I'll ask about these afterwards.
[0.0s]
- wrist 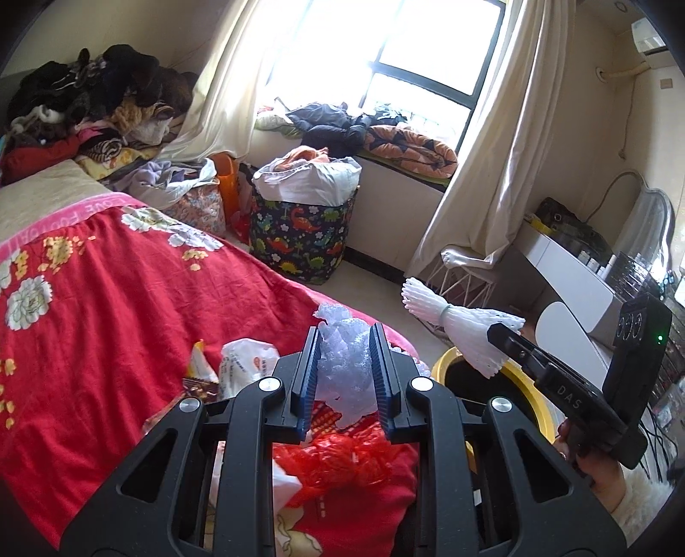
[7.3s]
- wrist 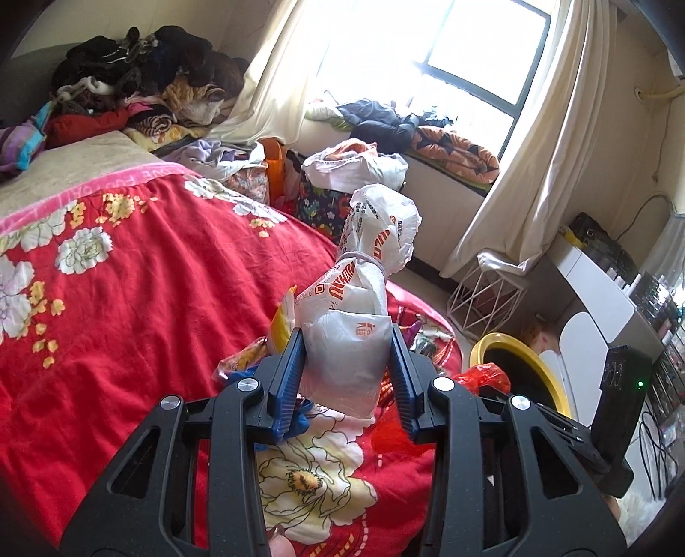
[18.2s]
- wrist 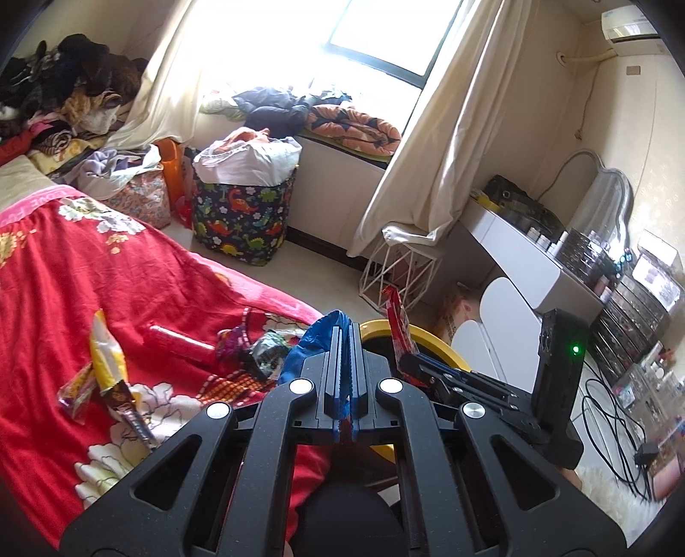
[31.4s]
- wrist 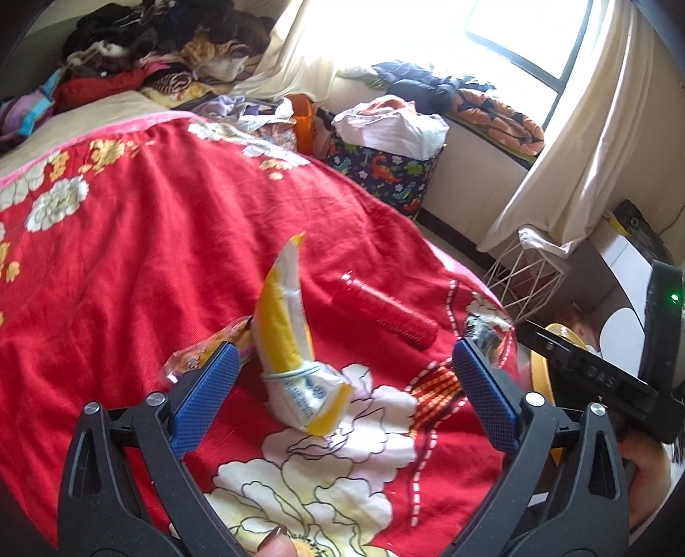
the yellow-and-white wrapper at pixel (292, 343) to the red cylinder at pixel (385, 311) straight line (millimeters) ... 93
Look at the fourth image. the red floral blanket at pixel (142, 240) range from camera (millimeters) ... 170
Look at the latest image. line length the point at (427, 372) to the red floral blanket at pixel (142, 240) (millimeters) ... 253
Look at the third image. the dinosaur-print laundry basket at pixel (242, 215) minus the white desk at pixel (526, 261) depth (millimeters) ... 445
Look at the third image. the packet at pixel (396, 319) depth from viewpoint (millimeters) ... 239
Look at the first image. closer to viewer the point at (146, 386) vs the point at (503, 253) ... point at (146, 386)
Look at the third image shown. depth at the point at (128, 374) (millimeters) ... 201
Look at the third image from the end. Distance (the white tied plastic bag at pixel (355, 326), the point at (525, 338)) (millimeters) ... 1466
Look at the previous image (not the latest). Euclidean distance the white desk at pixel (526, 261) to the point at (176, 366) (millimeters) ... 889
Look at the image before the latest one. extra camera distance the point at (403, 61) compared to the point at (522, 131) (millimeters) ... 470
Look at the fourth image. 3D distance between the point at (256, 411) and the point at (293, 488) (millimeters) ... 50
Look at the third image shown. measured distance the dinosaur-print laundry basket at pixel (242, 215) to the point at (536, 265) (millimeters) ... 1167
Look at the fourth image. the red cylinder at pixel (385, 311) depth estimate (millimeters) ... 206
